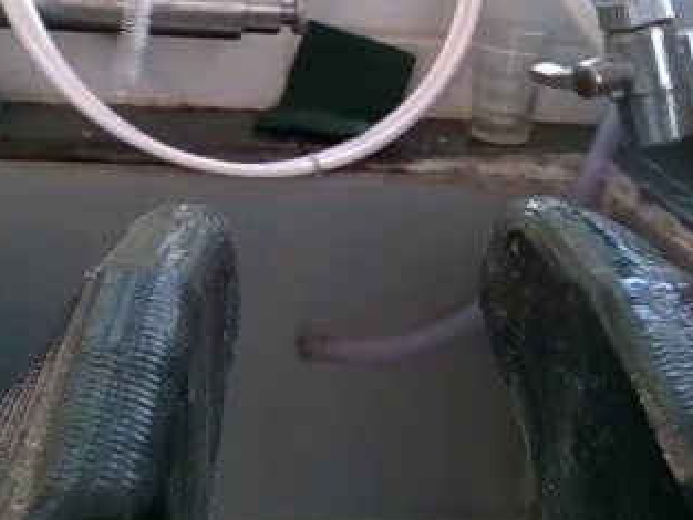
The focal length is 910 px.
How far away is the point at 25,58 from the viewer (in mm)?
425

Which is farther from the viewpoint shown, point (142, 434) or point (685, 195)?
point (685, 195)

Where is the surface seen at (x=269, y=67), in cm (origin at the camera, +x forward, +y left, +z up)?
(45.4, 4.1, 10.0)

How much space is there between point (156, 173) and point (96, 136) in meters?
0.036

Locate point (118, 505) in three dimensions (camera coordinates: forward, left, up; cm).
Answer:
(5.7, 1.5, -1.6)

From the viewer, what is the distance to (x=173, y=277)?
76 mm

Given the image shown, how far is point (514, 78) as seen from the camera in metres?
0.459

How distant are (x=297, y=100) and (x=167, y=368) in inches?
15.98

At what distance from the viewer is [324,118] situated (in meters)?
0.443

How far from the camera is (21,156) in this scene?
0.398 metres

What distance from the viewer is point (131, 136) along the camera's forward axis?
390 millimetres

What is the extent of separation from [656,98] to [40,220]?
27.2cm

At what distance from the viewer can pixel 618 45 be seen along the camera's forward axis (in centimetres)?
30.3

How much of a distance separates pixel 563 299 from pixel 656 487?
0.88 inches

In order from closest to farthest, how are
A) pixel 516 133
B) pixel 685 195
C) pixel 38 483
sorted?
pixel 38 483, pixel 685 195, pixel 516 133

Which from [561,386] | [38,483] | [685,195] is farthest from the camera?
[685,195]

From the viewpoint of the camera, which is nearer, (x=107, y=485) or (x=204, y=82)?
(x=107, y=485)

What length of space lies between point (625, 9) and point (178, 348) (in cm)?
26.7

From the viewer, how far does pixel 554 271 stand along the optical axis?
3.34 inches

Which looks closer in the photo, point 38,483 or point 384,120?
point 38,483

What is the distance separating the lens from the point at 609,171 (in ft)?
1.432

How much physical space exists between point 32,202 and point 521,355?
1.153 ft

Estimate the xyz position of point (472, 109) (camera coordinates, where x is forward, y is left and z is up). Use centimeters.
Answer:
(47.1, -6.7, 8.0)
